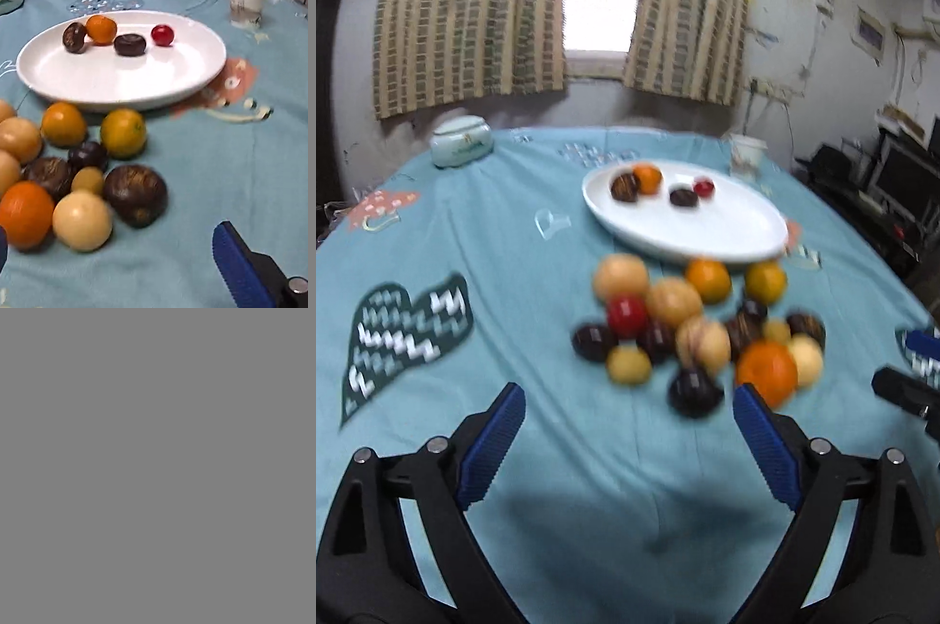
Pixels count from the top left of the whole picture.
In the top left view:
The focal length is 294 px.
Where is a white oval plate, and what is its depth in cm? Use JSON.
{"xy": [116, 80], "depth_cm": 33.5}
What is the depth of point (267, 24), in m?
0.426
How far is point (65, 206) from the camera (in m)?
0.183
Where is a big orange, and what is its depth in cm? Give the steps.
Position in the image: (24, 214)
Edges: (1, 198), (49, 233)
Size in the image = sqrt((49 - 1)^2 + (233 - 198)^2) = 59 px
True size: about 3.8 cm
Distance from the camera = focal length * true size / size in the image = 294 * 3.8 / 59 = 18.9 cm
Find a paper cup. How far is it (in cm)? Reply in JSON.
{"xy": [245, 1], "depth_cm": 39.9}
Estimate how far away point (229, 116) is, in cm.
26.1
